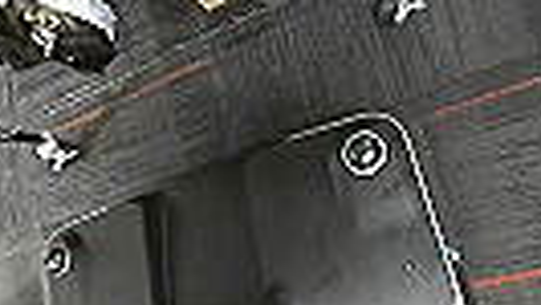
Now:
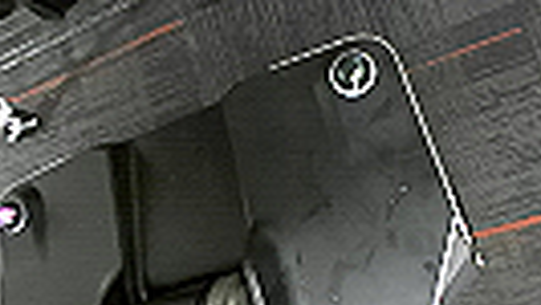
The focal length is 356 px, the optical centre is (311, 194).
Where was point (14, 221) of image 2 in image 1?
[59, 266]
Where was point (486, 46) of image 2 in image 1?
[505, 95]
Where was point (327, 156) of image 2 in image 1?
[338, 229]
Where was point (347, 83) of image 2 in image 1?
[359, 162]
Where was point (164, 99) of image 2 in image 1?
[192, 135]
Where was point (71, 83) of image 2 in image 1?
[107, 116]
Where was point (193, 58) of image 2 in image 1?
[220, 96]
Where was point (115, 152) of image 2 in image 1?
[148, 204]
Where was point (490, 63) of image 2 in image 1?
[510, 111]
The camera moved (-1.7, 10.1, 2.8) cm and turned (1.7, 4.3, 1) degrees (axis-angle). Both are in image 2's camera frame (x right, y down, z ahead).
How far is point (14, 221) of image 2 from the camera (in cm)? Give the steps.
Same point in image 1: (59, 266)
Lens distortion: small
Without the rotation = (59, 266) rotated by (-1.7, -4.3, -1) degrees = (16, 287)
Parallax in y = 287 - 221 = 66 px
Pixels from centre = 287 - 194 = 93 px
Depth = (focal length * move down - pixels from centre * move ahead) / parallax = (356 * 10.1 - 93 * 2.8) / 66 = (3595.6 - 260.4) / 66 = 3335.2 / 66 = 50.5 cm
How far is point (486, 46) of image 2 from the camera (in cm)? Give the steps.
Same point in image 1: (505, 95)
Lens distortion: small
Without the rotation = (505, 95) rotated by (-1.7, -4.3, -1) degrees = (469, 107)
Parallax in y = 107 - 46 = 61 px
Pixels from centre = 107 - 194 = -87 px
Depth = (focal length * move down - pixels from centre * move ahead) / parallax = (356 * 10.1 - (-87) * 2.8) / 61 = (3595.6 - (-243.6)) / 61 = 3839.2 / 61 = 62.9 cm
